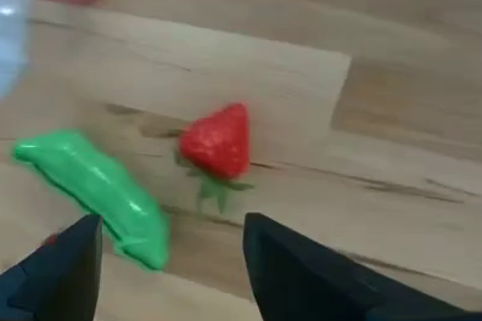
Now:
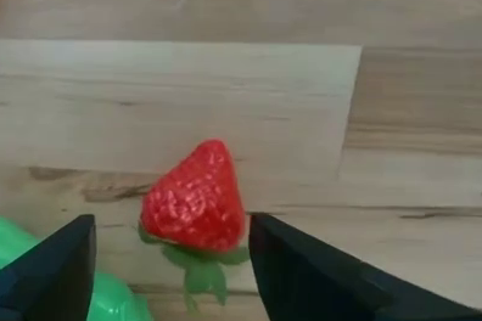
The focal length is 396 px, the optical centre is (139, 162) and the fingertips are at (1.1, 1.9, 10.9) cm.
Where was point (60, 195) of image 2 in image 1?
[124, 126]
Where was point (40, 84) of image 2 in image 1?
[130, 46]
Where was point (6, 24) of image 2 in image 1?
[117, 2]
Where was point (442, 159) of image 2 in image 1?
[401, 148]
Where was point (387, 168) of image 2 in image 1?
[361, 148]
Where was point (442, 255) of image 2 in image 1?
[391, 222]
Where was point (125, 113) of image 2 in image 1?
[184, 76]
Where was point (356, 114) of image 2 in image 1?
[345, 105]
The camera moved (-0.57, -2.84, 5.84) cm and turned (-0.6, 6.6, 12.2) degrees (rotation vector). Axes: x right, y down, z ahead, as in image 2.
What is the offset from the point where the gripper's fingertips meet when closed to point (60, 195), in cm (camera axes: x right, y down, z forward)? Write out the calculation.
In image 1: (124, 126)
Lens distortion: small
Without the rotation = (124, 126) rotated by (0.6, -6.6, -12.2) degrees = (70, 130)
Disparity in y = 130 - 195 = -65 px
Pixels from centre = 130 - 162 = -32 px
Depth = (focal length · move down - pixels from centre · move ahead) / disparity = (396 · (-2.84) - (-32) · 5.84) / (-65) = (-1124.64 - (-186.88)) / (-65) = -937.76 / (-65) = 14.4 cm
Right of the camera = (x - centre x) · depth / focal length = (60 - 139) · 14.4 / 396 = -2.9 cm
Down from the camera = (y - centre y) · depth / focal length = (195 - 162) · 14.4 / 396 = 1.2 cm
From the fingertips = (right, down, depth) - fingertips = (-2.9, 1.2, 14.4) - (1.1, 1.9, 10.9) = (-4.0, -0.7, 3.5) cm
Between the fingers? no
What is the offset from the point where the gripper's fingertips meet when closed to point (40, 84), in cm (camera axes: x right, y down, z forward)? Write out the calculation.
In image 1: (130, 46)
Lens distortion: small
Without the rotation = (130, 46) rotated by (0.6, -6.6, -12.2) degrees = (59, 49)
Disparity in y = 49 - 84 = -35 px
Pixels from centre = 49 - 162 = -113 px
Depth = (focal length · move down - pixels from centre · move ahead) / disparity = (396 · (-2.84) - (-113) · 5.84) / (-35) = (-1124.64 - (-659.92)) / (-35) = -464.72 / (-35) = 13.3 cm
Right of the camera = (x - centre x) · depth / focal length = (40 - 139) · 13.3 / 396 = -3.3 cm
Down from the camera = (y - centre y) · depth / focal length = (84 - 162) · 13.3 / 396 = -2.6 cm
From the fingertips = (right, down, depth) - fingertips = (-3.3, -2.6, 13.3) - (1.1, 1.9, 10.9) = (-4.4, -4.5, 2.4) cm
Between the fingers? no
